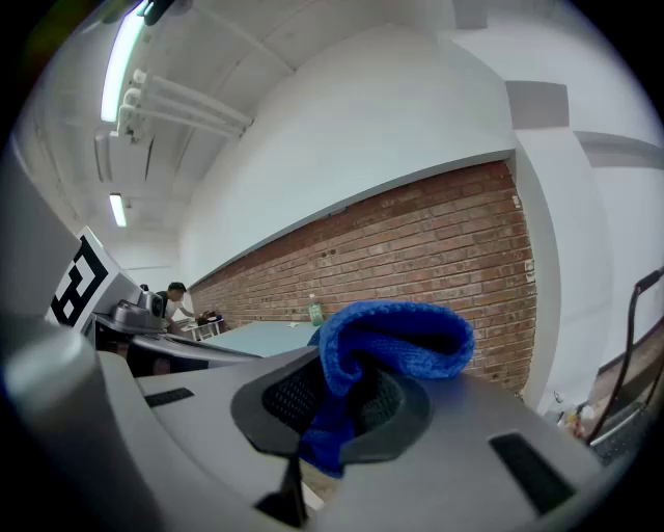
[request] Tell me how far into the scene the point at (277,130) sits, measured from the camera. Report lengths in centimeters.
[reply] 100.2
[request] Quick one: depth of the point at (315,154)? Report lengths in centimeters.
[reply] 84.0
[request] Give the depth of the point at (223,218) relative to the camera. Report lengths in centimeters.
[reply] 146.6
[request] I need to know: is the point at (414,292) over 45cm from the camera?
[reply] yep
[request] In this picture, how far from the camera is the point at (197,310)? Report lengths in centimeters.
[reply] 279.2
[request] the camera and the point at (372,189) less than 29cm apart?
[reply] nope
